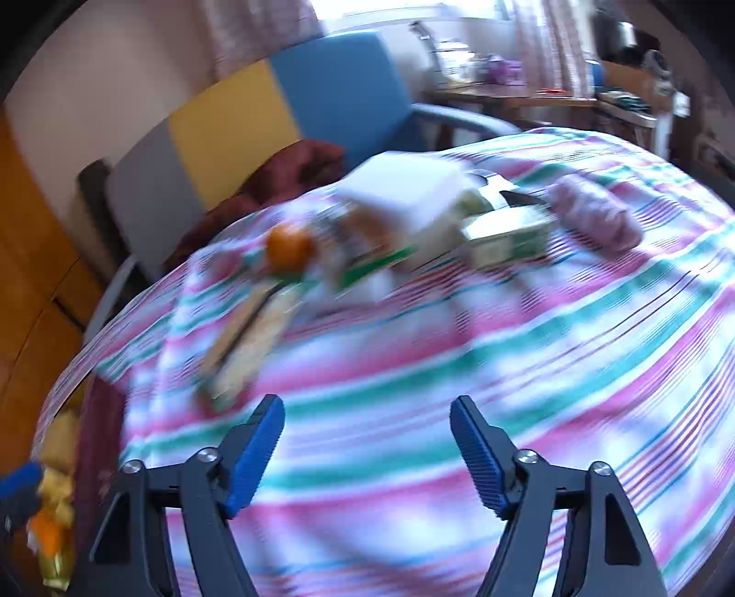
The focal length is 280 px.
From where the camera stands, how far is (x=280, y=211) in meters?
0.307

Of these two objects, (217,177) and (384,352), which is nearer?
(384,352)

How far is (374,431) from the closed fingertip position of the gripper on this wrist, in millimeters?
23

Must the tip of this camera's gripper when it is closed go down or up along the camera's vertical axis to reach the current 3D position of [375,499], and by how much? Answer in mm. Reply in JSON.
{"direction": "down", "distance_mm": 46}

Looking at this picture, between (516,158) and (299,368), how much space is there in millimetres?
320

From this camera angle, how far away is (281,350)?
18.9 cm

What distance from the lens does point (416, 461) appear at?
0.123 m

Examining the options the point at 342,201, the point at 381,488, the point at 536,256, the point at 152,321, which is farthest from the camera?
the point at 152,321

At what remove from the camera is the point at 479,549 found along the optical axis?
0.272ft

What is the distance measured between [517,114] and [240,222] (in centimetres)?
79.2

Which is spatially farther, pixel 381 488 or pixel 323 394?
pixel 323 394

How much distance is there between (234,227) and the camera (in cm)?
36.4

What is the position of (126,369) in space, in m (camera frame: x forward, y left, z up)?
(0.246, 0.288, -0.057)

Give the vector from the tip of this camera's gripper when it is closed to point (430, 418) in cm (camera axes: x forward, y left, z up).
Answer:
(0.7, -3.1, -1.2)

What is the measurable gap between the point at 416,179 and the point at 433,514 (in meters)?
0.182

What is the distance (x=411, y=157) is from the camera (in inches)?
7.04

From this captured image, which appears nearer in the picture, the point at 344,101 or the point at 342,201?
the point at 342,201

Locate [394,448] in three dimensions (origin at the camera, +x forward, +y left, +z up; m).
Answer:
(0.130, -0.014, -0.063)

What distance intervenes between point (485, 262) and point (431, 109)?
76.2cm

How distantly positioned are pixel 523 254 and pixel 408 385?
12.4 cm

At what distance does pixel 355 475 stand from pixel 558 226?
246mm

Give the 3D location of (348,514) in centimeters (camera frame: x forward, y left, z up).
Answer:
(11.0, 0.8, -9.0)

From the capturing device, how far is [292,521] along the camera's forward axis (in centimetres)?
11.1

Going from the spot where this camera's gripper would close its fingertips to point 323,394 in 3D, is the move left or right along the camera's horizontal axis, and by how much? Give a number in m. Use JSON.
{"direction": "left", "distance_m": 0.027}

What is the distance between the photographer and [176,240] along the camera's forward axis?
2.538 feet

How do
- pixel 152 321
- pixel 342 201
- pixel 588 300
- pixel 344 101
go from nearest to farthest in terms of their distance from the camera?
pixel 588 300 → pixel 342 201 → pixel 152 321 → pixel 344 101

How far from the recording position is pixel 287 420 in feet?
0.509
